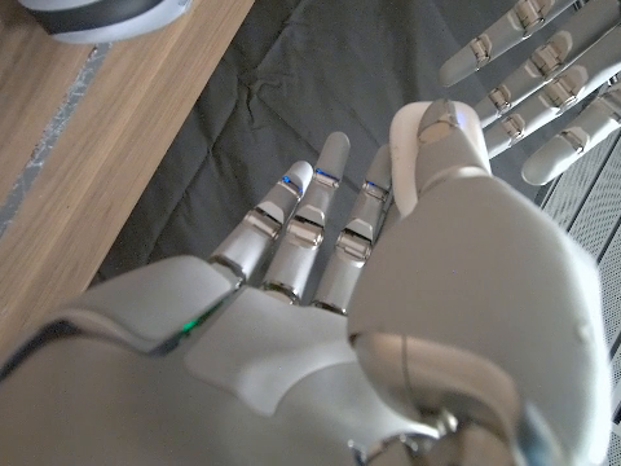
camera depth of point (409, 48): 0.58 meters.
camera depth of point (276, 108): 0.53 meters.
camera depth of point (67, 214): 0.33 meters.
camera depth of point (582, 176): 1.35 meters.
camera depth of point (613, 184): 1.23 meters.
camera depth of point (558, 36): 0.15 meters.
